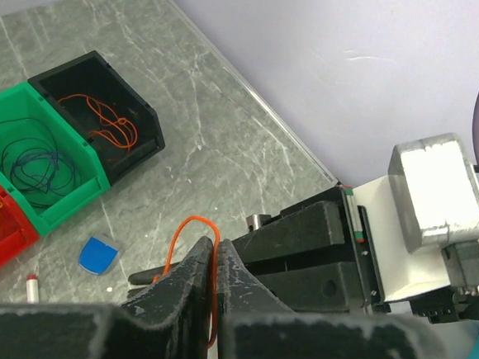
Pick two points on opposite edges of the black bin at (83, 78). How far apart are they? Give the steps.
Actual span ≈ 18.3 cm
Opposite edges: (65, 63), (143, 161)
Apparent span = √((143 − 65)² + (161 − 63)²) = 125 px
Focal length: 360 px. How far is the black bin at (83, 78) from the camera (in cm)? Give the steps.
Depth = focal length × actual span ÷ apparent span = 360 × 18.3 ÷ 125 = 52.7 cm
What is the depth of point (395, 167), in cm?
16.0
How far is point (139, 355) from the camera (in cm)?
4.0
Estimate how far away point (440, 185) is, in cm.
13.9
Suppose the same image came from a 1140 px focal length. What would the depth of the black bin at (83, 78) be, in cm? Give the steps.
Depth = focal length × actual span ÷ apparent span = 1140 × 18.3 ÷ 125 = 166.9 cm
